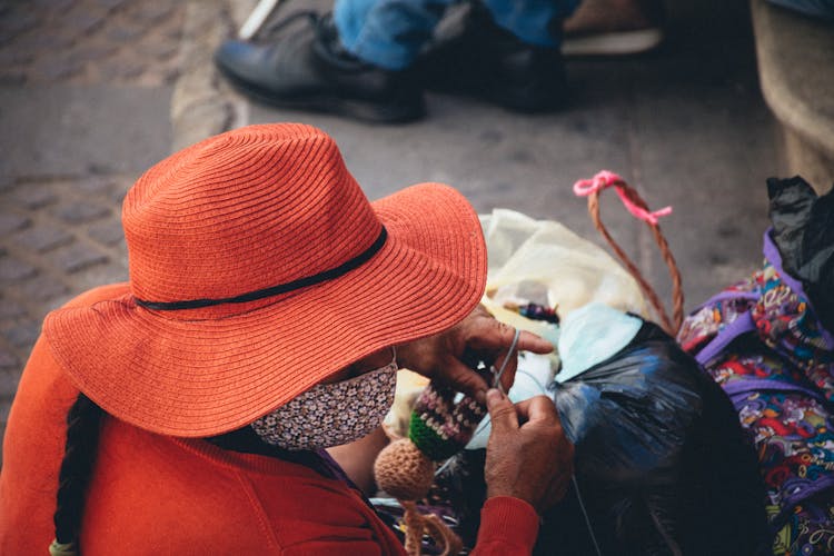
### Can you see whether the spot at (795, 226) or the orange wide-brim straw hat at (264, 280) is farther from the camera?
Farther: the spot at (795, 226)

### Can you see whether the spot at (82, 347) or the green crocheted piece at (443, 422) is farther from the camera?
Farther: the green crocheted piece at (443, 422)

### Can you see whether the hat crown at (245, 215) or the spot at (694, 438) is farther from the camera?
Farther: the spot at (694, 438)

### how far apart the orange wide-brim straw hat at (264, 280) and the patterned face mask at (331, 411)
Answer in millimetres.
Around 131 millimetres, point to point.

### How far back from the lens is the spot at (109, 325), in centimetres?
About 97.1 centimetres from the camera.

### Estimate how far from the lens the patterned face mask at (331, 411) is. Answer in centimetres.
Depth: 100.4 centimetres.

